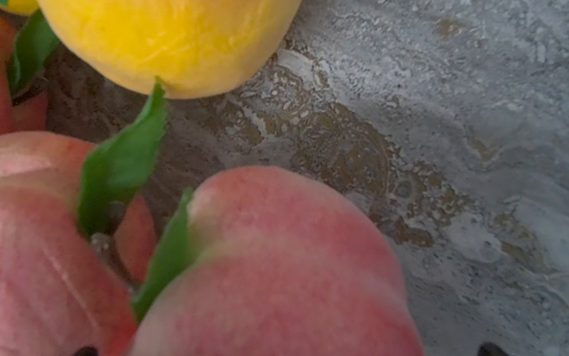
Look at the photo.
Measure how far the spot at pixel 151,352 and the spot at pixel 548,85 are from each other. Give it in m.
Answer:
Best guess: 0.130m.
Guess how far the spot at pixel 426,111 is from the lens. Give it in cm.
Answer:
Close to 13.2cm.
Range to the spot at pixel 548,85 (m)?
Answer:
That's 0.121m.
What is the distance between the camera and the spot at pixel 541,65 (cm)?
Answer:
The depth is 12.1cm.
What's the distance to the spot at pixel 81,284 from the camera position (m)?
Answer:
0.101m.
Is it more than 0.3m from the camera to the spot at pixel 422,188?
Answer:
no
